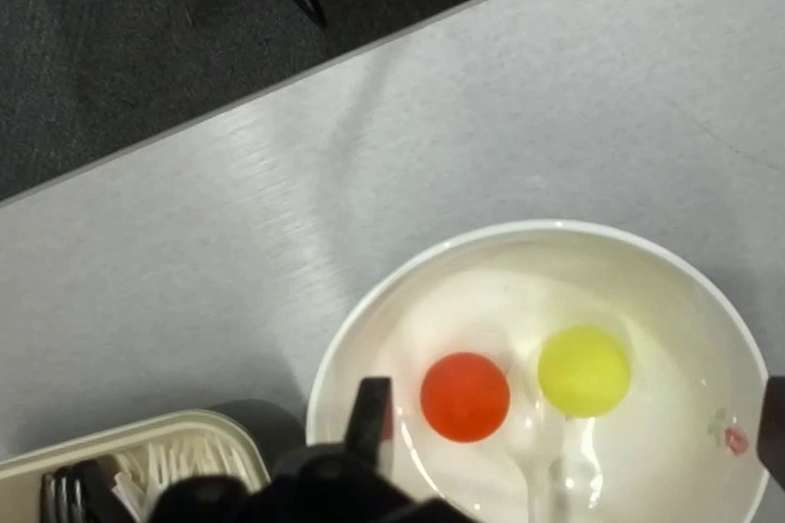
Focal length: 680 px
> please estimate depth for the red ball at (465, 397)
29.4 centimeters.
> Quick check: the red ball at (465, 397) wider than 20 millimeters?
Yep.
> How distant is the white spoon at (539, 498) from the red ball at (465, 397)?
6.0 centimeters.
